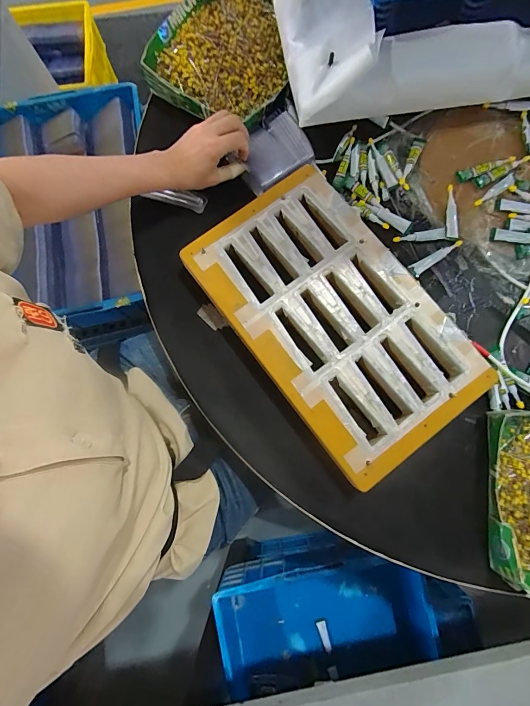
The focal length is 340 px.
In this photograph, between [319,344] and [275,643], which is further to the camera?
[275,643]

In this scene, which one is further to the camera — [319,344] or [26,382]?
[319,344]

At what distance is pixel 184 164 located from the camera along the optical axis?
1.455ft

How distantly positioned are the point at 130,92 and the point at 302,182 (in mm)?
555

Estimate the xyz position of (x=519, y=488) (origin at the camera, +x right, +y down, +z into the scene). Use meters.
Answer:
(0.322, 0.172, 0.424)

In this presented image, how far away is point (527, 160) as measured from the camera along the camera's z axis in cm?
50.5

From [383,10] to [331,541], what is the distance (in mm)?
1293

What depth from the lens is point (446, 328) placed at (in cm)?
43.4

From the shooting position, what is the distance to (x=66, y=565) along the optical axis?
177mm

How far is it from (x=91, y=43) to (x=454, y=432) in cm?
178.0

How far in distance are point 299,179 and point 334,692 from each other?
0.650 m

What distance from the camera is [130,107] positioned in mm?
754

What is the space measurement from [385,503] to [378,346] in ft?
0.677

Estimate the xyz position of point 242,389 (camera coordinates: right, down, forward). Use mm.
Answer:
(-30, 50, 457)

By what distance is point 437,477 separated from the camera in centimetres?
44.5

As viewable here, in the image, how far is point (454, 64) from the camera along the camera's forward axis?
1.564 ft

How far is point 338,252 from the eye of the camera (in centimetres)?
45.2

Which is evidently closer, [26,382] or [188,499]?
[26,382]

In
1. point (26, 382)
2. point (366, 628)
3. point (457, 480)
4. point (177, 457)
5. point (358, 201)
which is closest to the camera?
point (26, 382)

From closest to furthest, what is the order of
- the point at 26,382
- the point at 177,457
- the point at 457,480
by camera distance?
the point at 26,382 → the point at 177,457 → the point at 457,480

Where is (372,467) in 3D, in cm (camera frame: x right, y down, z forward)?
(12.8, 13.7, 40.1)

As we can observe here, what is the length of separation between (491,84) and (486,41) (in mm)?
59

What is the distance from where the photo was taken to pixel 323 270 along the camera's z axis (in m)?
0.451
